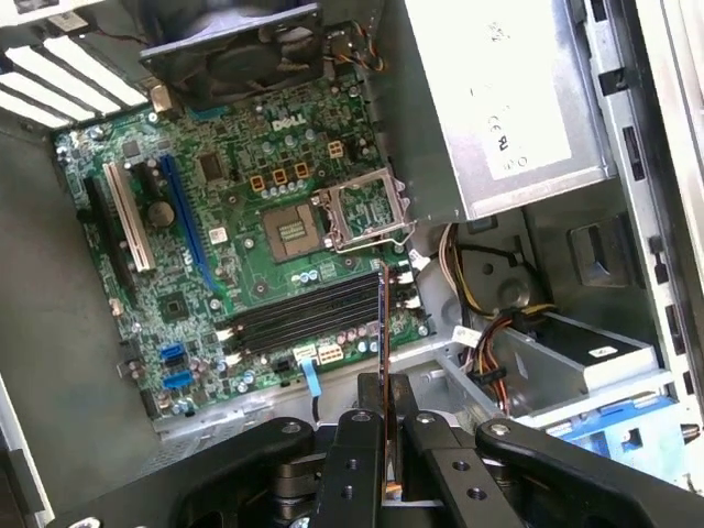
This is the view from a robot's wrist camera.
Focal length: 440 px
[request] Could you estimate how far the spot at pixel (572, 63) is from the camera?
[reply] 21.5 centimeters
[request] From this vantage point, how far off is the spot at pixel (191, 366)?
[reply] 35.1 centimeters
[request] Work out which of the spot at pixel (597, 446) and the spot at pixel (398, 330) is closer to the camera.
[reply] The spot at pixel (597, 446)
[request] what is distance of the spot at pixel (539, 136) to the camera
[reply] 21.7 centimeters
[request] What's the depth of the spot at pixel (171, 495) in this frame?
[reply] 8.1 centimeters
